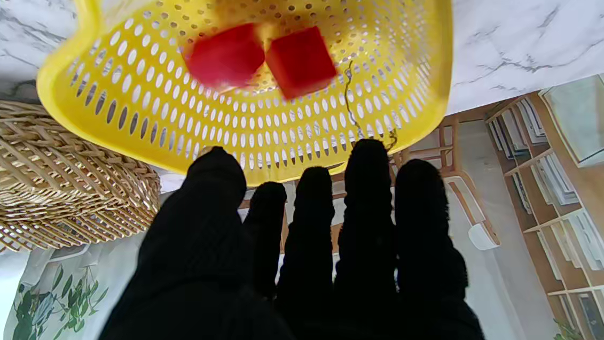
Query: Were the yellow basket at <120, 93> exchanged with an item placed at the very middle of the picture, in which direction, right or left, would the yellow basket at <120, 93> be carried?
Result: right
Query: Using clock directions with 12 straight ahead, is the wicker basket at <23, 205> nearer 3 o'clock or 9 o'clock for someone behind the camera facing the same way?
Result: 9 o'clock
